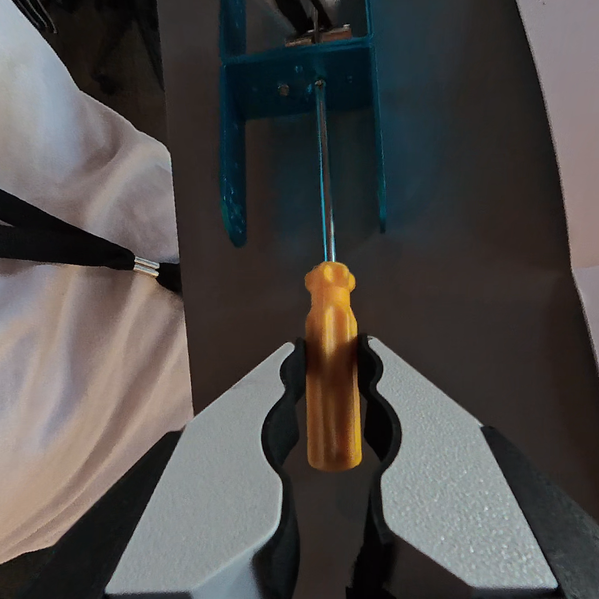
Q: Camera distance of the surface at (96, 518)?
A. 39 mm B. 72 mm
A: B. 72 mm
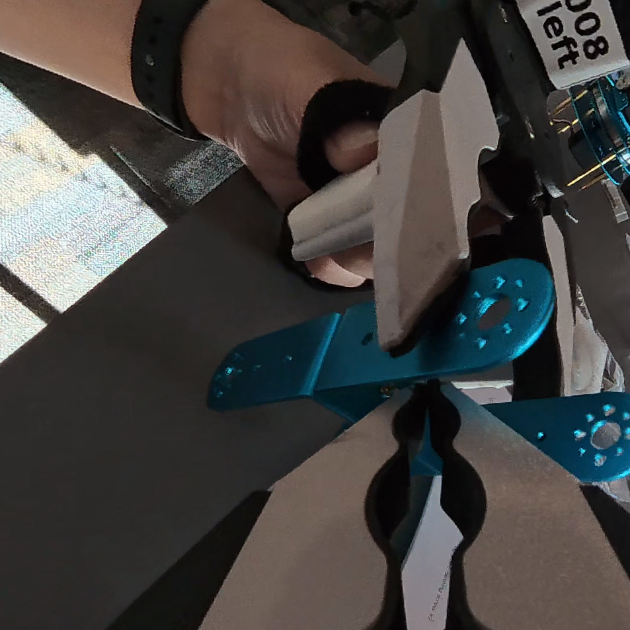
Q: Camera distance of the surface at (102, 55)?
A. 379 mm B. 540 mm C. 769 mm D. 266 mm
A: D. 266 mm
